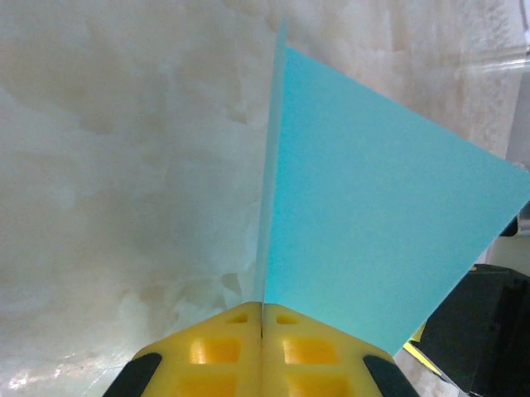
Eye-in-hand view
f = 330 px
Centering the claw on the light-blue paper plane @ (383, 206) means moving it fifty-one millimetres right and ten millimetres up.
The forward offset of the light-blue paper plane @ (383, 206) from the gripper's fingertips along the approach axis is fifty-four millimetres.
